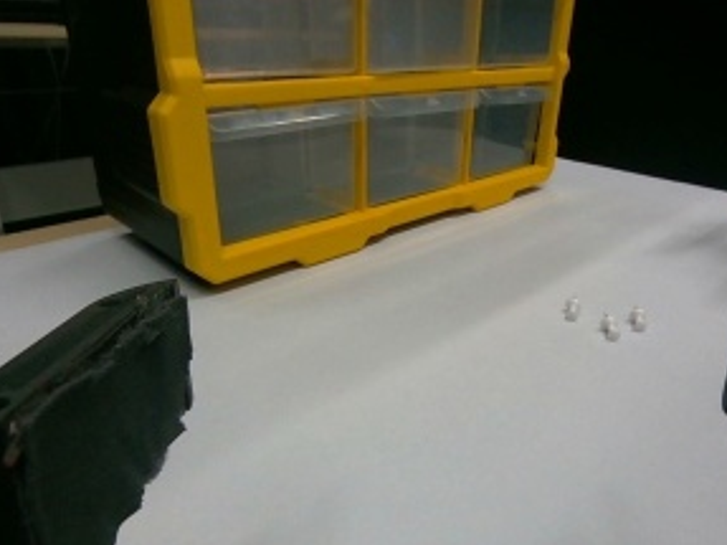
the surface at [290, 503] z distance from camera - 7.7 inches.
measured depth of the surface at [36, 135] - 62.3 inches.
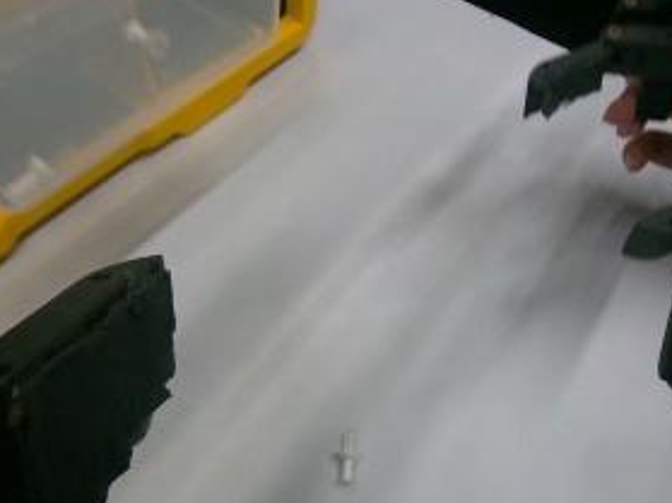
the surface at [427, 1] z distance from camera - 16.9 inches.
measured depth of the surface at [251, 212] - 11.8 inches.
